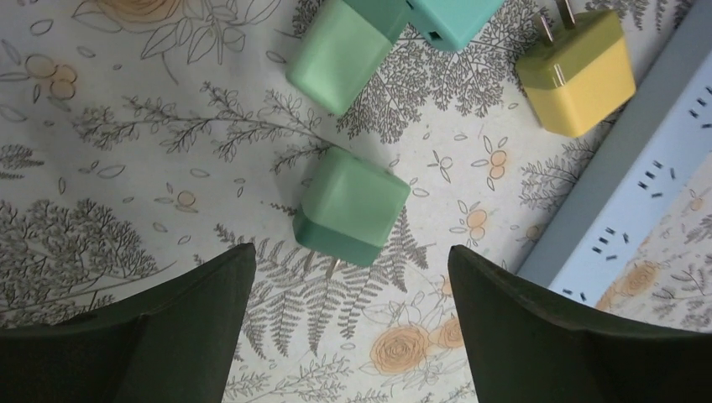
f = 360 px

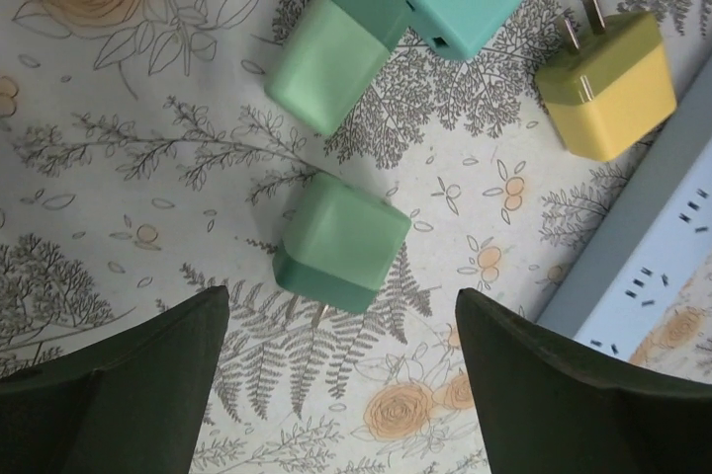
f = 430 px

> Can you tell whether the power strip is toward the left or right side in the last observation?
right
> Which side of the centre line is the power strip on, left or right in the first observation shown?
right
